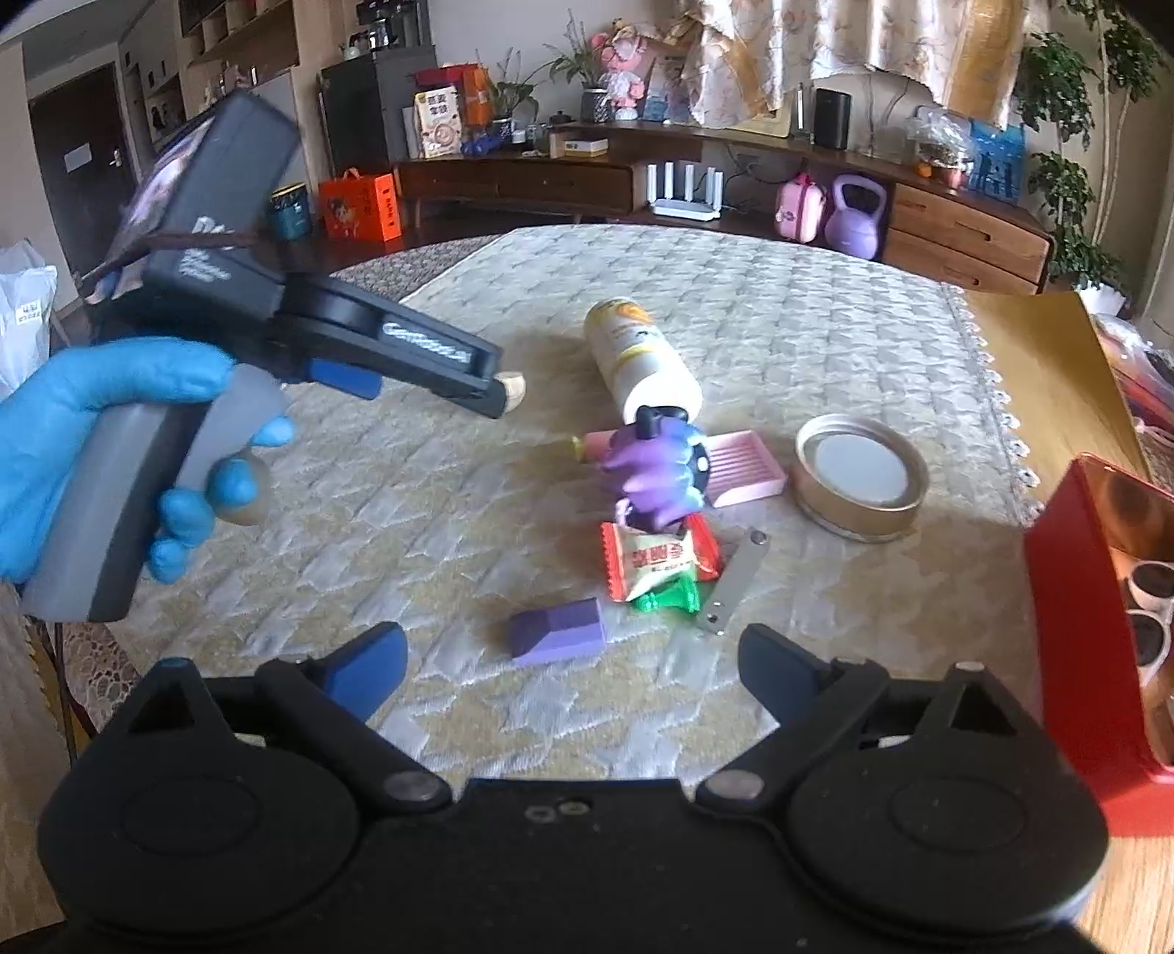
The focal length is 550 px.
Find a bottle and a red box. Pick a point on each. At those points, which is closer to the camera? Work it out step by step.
Bottle: pixel (642, 369), depth ≈ 28.1 cm
Red box: pixel (360, 207), depth ≈ 206.4 cm
Compare the depths: 28.1 < 206.4
Closer: bottle
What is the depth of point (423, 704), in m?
0.20
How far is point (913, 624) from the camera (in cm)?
20.9
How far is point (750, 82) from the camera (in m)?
1.33
